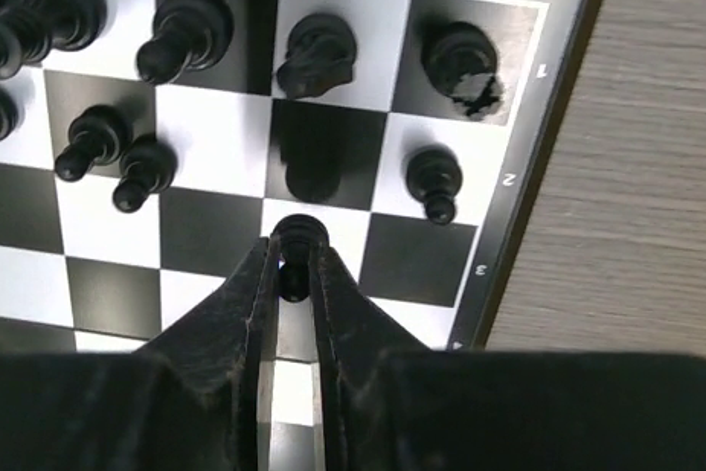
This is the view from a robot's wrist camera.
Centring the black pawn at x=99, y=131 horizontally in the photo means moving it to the right.
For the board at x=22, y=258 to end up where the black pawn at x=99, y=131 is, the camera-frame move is 3.7 cm to the right, 3.9 cm up and 3.3 cm back.
